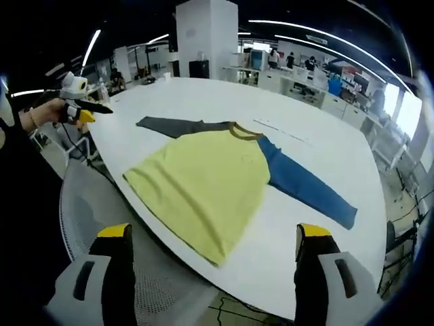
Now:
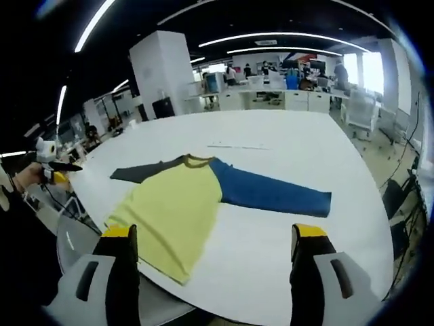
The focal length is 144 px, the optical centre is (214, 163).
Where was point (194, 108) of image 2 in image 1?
[230, 78]
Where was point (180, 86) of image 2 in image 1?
[221, 53]
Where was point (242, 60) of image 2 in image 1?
[287, 47]
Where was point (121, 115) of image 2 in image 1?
[150, 67]
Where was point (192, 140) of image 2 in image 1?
[237, 110]
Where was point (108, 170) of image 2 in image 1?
[135, 116]
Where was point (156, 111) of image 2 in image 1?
[191, 70]
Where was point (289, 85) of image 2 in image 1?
[330, 88]
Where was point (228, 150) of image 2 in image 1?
[274, 131]
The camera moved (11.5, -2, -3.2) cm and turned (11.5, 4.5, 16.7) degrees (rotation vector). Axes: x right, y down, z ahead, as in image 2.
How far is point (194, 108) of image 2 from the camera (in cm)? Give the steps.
In image 1: (230, 78)
Lens distortion: too large to triangulate
Depth by eye ≈ 332.2 cm
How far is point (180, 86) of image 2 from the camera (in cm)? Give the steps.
In image 1: (221, 53)
Lens distortion: too large to triangulate
Depth by eye ≈ 281.2 cm
